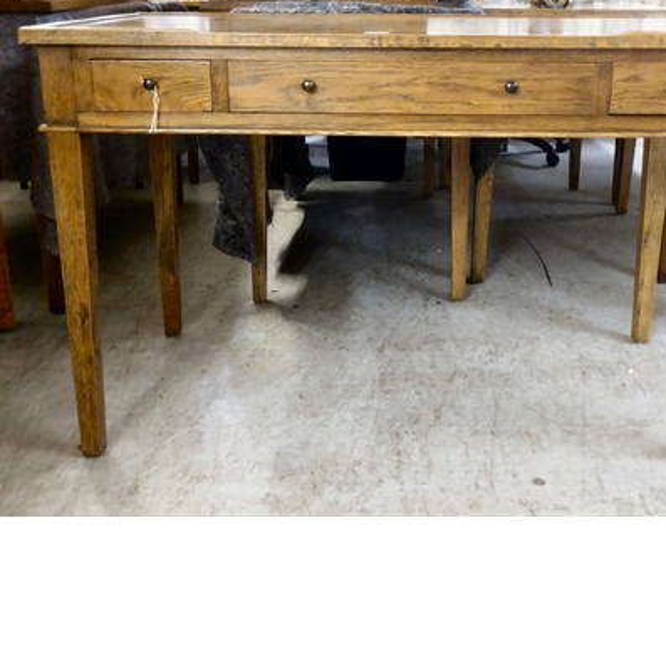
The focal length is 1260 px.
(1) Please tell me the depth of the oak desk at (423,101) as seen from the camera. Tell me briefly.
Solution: Depth: 2.2 m.
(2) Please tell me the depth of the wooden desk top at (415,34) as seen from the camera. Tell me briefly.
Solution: Depth: 2.2 m.
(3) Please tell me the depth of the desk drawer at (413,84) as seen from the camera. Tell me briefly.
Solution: Depth: 2.2 m.
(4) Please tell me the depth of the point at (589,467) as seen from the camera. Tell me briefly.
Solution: Depth: 2.4 m.
